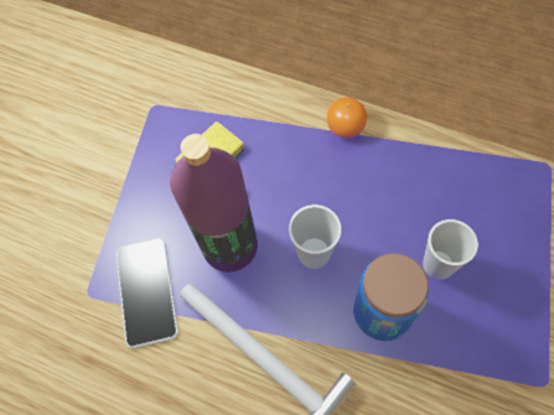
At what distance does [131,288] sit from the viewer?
89.2 centimetres

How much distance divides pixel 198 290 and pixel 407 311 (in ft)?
1.04

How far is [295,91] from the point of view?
1.03 metres

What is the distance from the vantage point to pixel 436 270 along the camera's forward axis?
83.9 centimetres

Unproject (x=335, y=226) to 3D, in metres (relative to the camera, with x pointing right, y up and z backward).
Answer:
(0.082, -0.026, -0.834)

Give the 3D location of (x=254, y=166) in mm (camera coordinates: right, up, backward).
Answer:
(-37, 68, -974)

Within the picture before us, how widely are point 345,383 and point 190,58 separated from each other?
627mm

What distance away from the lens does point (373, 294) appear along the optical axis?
2.385 feet

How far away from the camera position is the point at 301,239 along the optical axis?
897mm

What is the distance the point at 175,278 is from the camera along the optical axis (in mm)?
903

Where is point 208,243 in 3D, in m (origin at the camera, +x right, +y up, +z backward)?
(-0.091, -0.048, -0.790)

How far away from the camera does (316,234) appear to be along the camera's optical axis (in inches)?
35.48

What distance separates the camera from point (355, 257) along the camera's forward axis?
90.2 cm

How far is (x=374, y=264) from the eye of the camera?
2.435 ft

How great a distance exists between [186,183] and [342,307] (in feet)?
1.09
